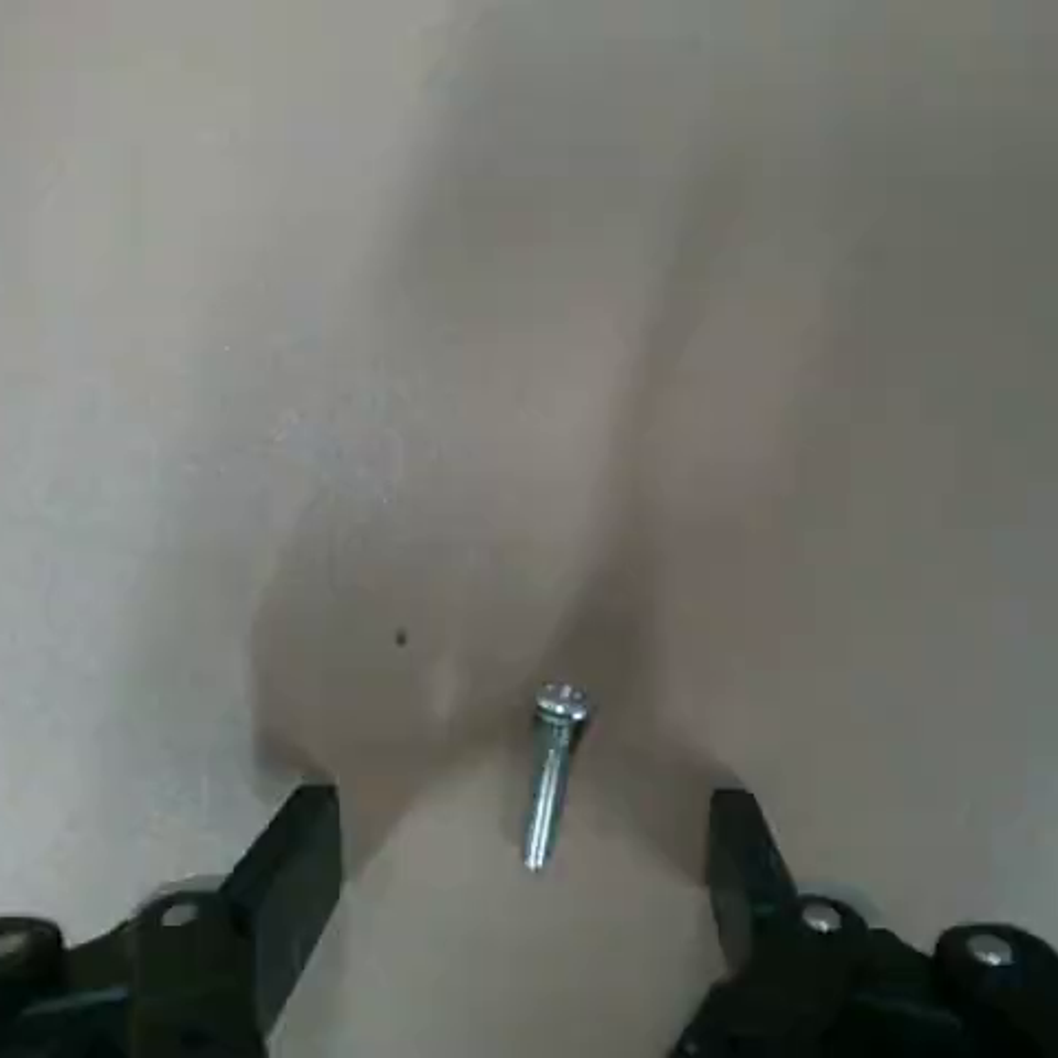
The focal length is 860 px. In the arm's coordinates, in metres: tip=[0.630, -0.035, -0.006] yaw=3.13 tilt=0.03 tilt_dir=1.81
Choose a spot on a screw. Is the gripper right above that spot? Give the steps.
Screw: pixel (552, 776)
Going straight down, the gripper lands at: (527, 818)
Gap right in the picture ≈ 0.005 m
Gap up in the picture ≈ 0.010 m
Picture right, in the arm's axes = (cos(yaw), sin(yaw)) = (cos(3.13), sin(3.13)) = (-1.000, 0.012)
Picture up, in the arm's axes = (-sin(yaw), cos(yaw)) = (-0.012, -1.000)
Move = gap right × picture right + gap up × picture up = 0.005 × (-1.000, 0.012) + 0.010 × (-0.012, -1.000) = (-0.005, -0.010) m
Goal = tip + move = (0.630, -0.035) + (-0.005, -0.010) = (0.625, -0.045) m
Length of the move = √((-0.005)² + (-0.010)²) = 0.011 m
Lined up (within 0.02 m)? 0.011 < 0.02, so yes
